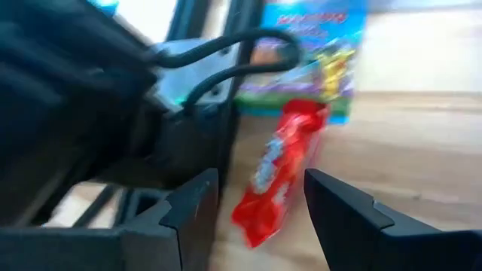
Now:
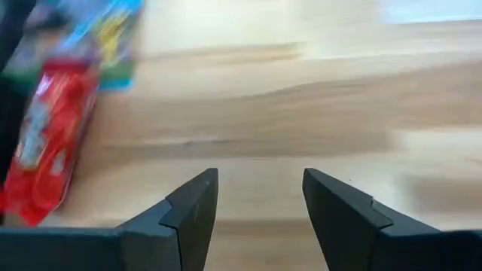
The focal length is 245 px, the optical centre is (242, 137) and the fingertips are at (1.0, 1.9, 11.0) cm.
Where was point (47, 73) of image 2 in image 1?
[288, 110]
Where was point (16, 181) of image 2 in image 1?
[247, 204]
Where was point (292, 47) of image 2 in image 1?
out of view
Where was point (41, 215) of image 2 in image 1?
[260, 240]
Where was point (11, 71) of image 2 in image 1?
[240, 95]
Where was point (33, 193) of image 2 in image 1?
[257, 218]
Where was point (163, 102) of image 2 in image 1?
[384, 146]
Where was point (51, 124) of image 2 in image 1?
[282, 157]
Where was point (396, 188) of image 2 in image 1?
out of view
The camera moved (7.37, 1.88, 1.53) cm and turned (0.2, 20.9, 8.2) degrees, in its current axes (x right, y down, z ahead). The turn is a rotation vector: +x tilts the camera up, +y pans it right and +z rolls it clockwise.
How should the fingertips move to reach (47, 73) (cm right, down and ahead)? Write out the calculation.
In image 1: (288, 110)
Lens distortion: small
Corrected for the turn = (288, 110) rotated by (-0.2, -20.9, -8.2) degrees = (194, 111)
Shift in x = 194 − 47 = 147 px
Pixels from centre = 194 − 242 = -48 px
Depth = (focal length × move right − pixels from centre × move ahead) ÷ shift = (245 × 7.37 − (-48) × 1.53) ÷ 147 = (1805.65 − (-73.44)) ÷ 147 = 1879.09 ÷ 147 = 12.8 cm
Right of the camera = (x − centre x) × depth ÷ focal length = (47 − 242) × 12.8 ÷ 245 = -10.2 cm
Down from the camera = (y − centre y) × depth ÷ focal length = (73 − 137) × 12.8 ÷ 245 = -3.3 cm
Offset = (right, down, depth) − fingertips = (-10.2, -3.3, 12.8) − (1.0, 1.9, 11.0) = (-11.2, -5.2, 1.8) cm
Is that point where the fingertips would close? no
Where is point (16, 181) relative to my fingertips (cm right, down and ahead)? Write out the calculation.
In image 1: (247, 204)
Lens distortion: small
Corrected for the turn = (247, 204) rotated by (-0.2, -20.9, -8.2) degrees = (165, 214)
Shift in x = 165 − 16 = 149 px
Pixels from centre = 165 − 242 = -77 px
Depth = (focal length × move right − pixels from centre × move ahead) ÷ shift = (245 × 7.37 − (-77) × 1.53) ÷ 149 = (1805.65 − (-117.81)) ÷ 149 = 1923.46 ÷ 149 = 12.9 cm
Right of the camera ≈ -12.1 cm
Down from the camera ≈ 2.4 cm
Offset = (right, down, depth) − fingertips = (-12.1, 2.4, 12.9) − (1.0, 1.9, 11.0) = (-13.1, 0.5, 1.9) cm
Is that point where the fingertips would close? no
